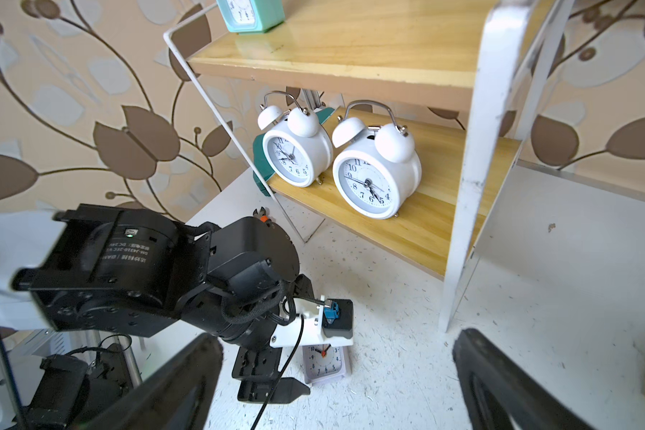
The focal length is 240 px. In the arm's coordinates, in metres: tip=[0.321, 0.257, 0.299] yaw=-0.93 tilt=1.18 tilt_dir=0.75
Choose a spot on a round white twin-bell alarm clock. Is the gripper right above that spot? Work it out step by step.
Round white twin-bell alarm clock: at (376, 168)
Spot straight below the gripper: (393, 405)
Gap right in the picture ≈ 0.027 m, ignoring height (the point only appears left of the landing spot because of the viewpoint)
Gap up in the picture ≈ 0.146 m
Picture right, in the arm's axes = (cos(yaw), sin(yaw)) = (cos(-0.93), sin(-0.93)) = (0.598, -0.802)
Picture up, in the arm's axes = (-sin(yaw), cos(yaw)) = (0.802, 0.598)
Move = gap right · picture right + gap up · picture up = 0.027 · (0.598, -0.802) + 0.146 · (0.802, 0.598) = (0.133, 0.066) m
Goal = tip + move = (0.321, 0.257) + (0.133, 0.066) = (0.454, 0.323) m
Distance to move = √(0.133² + 0.066²) = 0.148 m
Lined up (within 0.02 m)? 0.148 ≥ 0.02, so no
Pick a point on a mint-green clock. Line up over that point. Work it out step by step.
Mint-green clock: at (252, 15)
Spot straight below the gripper: (393, 405)
Gap right in the picture ≈ -0.061 m
Gap up in the picture ≈ 0.240 m
Picture right, in the arm's axes = (cos(yaw), sin(yaw)) = (cos(-0.93), sin(-0.93)) = (0.598, -0.802)
Picture up, in the arm's axes = (-sin(yaw), cos(yaw)) = (0.802, 0.598)
Move = gap right · picture right + gap up · picture up = -0.061 · (0.598, -0.802) + 0.240 · (0.802, 0.598) = (0.156, 0.192) m
Goal = tip + move = (0.321, 0.257) + (0.156, 0.192) = (0.477, 0.449) m
Distance to move = √(0.156² + 0.192²) = 0.247 m
Lined up before moving (within 0.02 m)? 0.247 ≥ 0.02, so no
